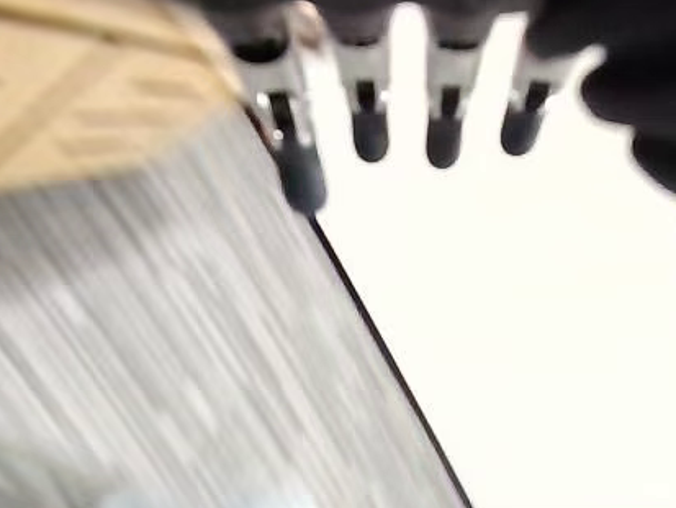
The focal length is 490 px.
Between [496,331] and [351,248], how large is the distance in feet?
1.774

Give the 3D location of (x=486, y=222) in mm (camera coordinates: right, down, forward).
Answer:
(443, -96, 1430)

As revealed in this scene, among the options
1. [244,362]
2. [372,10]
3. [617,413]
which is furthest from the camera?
[617,413]

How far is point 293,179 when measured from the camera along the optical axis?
0.576 feet

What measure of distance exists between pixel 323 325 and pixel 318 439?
0.336 m

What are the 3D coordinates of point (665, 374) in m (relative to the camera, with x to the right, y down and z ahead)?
(1.030, 0.380, 1.410)

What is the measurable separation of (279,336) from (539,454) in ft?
3.511

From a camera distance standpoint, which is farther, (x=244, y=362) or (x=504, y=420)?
(x=504, y=420)

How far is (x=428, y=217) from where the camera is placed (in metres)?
1.480

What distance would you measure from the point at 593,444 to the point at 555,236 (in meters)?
0.762

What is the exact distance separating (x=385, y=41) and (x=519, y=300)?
1.478 metres

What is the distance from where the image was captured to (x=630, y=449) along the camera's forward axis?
4.996 feet

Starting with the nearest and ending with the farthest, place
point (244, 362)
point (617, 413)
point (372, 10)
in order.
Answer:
point (372, 10) → point (244, 362) → point (617, 413)

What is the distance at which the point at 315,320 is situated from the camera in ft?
4.533

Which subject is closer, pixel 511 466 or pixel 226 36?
pixel 226 36

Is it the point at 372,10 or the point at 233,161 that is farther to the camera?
the point at 233,161

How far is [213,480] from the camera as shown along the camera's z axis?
852 mm

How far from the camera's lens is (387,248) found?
1.548 metres

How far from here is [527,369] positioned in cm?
154.1

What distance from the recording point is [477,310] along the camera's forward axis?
1527 mm

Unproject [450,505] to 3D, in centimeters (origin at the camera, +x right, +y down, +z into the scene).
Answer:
(40.7, 91.4, 172.5)

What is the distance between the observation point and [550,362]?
59.43 inches

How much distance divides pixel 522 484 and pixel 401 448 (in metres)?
0.519
